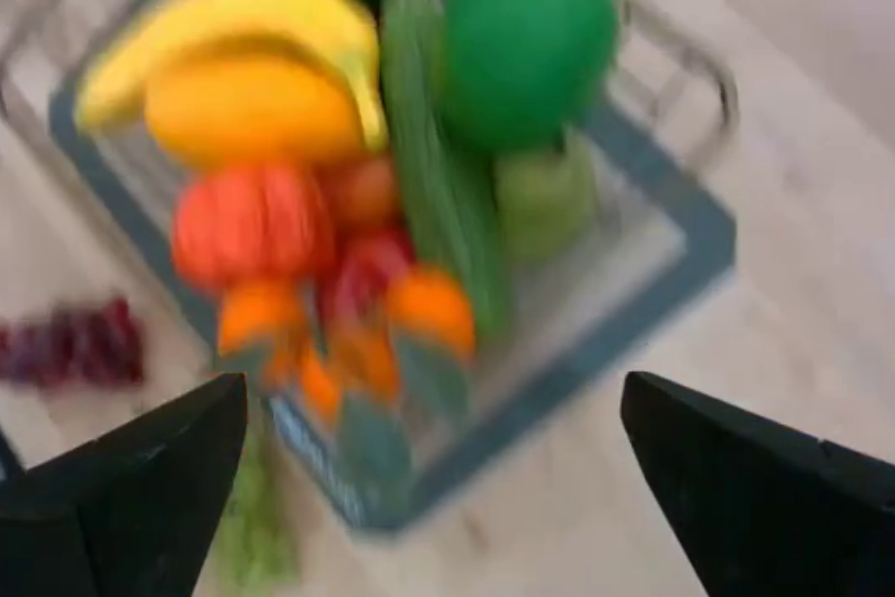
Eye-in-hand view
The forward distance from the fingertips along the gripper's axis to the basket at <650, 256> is 7.7 inches.
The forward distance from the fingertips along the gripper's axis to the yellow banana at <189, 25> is 7.9 inches.
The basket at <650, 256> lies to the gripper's right.
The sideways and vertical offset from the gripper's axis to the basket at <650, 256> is 5.6 inches to the right and 1.0 inches down.
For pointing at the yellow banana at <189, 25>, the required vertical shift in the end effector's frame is up.
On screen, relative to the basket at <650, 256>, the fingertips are lower.
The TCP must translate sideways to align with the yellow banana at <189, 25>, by 4.2 inches to the left.
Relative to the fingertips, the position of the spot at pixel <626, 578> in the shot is lower.
